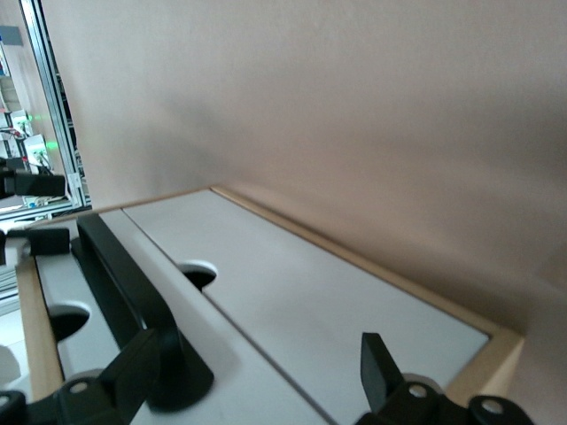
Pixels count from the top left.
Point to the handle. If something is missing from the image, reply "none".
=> (115, 265)
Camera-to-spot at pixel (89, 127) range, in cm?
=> around 92.2 cm
